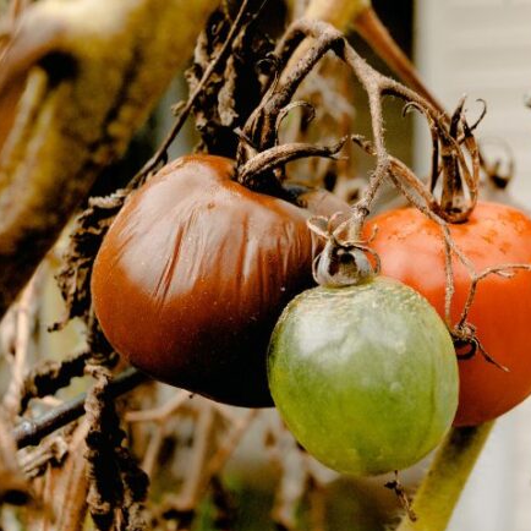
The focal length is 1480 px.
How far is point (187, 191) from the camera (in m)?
0.439
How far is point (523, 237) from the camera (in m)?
0.478
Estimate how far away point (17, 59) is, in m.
0.316
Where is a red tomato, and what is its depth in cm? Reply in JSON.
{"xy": [497, 297], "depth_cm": 46.7}
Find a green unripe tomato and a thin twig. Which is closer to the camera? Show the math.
Green unripe tomato: pixel (363, 376), depth ≈ 39.1 cm
Thin twig: pixel (29, 433), depth ≈ 45.9 cm
Compare the depths: 39.1 < 45.9
Closer: green unripe tomato
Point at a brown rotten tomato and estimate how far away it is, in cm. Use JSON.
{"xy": [202, 278], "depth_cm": 42.8}
